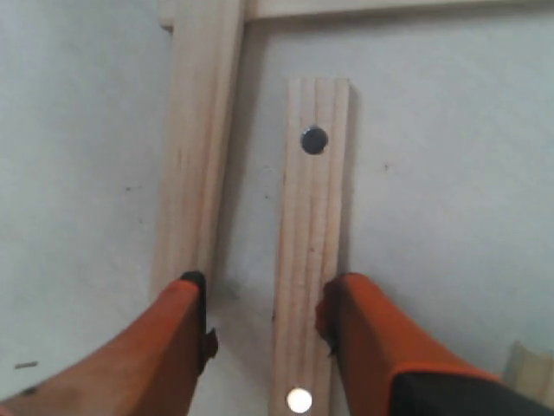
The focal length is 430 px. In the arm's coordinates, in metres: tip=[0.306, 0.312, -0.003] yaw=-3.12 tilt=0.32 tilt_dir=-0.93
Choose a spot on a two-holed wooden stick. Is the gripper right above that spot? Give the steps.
Two-holed wooden stick: pixel (312, 217)
Where the gripper would land: (274, 301)
Gap right in the picture ~ 0.011 m
Gap up in the picture ~ 0.024 m
Picture right, in the arm's axes = (cos(yaw), sin(yaw)) = (cos(-3.12), sin(-3.12)) = (-1.000, -0.022)
Picture up, in the arm's axes = (-sin(yaw), cos(yaw)) = (0.022, -1.000)
Move = gap right * picture right + gap up * picture up = 0.011 * (-1.000, -0.022) + 0.024 * (0.022, -1.000) = (-0.010, -0.024) m
New position = tip + move = (0.306, 0.312) + (-0.010, -0.024) = (0.296, 0.288) m
Distance to move = sqrt((-0.010)**2 + (-0.024)**2) = 0.026 m
Lined up (within 0.02 m)? 0.026 >= 0.02, so no
